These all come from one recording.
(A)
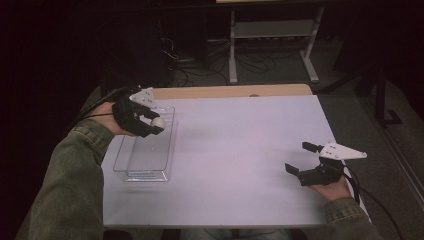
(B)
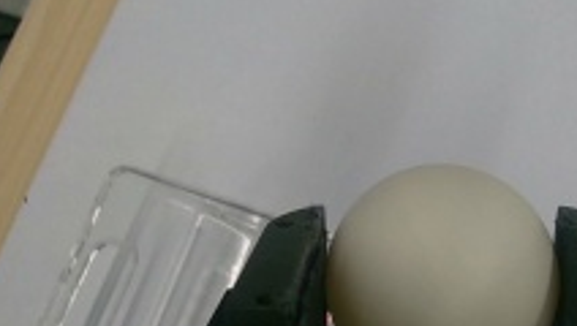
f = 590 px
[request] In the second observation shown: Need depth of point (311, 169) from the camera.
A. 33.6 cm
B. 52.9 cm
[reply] A.
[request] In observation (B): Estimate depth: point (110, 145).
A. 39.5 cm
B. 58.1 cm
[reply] A.
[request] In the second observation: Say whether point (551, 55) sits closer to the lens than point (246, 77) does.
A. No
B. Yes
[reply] B.
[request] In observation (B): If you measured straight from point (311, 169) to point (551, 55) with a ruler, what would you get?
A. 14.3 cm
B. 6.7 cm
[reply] A.
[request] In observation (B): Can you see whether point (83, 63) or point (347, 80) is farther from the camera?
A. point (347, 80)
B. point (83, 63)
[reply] B.
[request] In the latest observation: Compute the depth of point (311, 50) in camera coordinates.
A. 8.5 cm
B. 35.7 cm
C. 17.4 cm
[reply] B.
